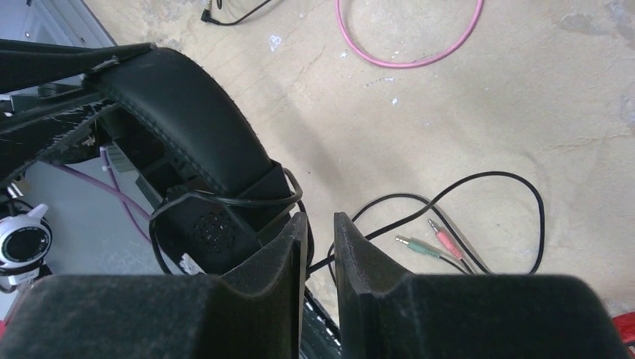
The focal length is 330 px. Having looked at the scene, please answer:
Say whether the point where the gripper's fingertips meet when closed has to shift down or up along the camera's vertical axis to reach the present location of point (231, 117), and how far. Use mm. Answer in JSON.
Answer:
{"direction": "up", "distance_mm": 44}

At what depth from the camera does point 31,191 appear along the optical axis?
0.643 meters

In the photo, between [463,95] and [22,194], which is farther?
[22,194]

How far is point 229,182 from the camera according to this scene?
0.432ft

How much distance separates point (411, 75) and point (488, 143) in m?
0.094

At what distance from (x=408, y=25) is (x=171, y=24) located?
1.009ft

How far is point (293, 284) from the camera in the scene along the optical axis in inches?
4.13

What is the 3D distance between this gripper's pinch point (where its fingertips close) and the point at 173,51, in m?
0.104

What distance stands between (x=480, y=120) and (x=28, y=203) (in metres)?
0.836

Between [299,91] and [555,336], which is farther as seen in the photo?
[299,91]

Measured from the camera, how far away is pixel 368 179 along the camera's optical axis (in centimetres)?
34.7

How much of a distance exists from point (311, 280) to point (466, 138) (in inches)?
9.58

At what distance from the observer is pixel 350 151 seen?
0.350 metres

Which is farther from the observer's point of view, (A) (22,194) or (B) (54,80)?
(A) (22,194)

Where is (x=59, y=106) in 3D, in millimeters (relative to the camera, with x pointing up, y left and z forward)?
(32, 107, 130)

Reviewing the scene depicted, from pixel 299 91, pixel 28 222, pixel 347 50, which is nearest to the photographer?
pixel 347 50

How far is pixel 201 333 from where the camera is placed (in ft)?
0.121

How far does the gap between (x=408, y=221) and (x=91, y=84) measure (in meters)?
0.286

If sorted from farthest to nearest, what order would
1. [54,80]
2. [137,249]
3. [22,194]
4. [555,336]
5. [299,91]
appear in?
[22,194]
[137,249]
[299,91]
[54,80]
[555,336]

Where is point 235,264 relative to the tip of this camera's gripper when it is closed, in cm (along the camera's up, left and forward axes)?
(-4.8, 6.8, 10.6)

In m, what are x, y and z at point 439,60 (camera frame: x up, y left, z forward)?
(0.113, -0.105, 0.295)

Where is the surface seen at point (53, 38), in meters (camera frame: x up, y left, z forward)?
(0.238, 0.438, 0.522)

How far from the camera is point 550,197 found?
0.280 metres

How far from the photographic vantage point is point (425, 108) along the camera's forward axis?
1.012ft

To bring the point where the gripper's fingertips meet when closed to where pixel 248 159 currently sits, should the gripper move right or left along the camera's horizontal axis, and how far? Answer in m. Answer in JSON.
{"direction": "left", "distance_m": 0.030}

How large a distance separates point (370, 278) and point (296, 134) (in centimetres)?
31.2

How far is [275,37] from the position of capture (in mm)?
360
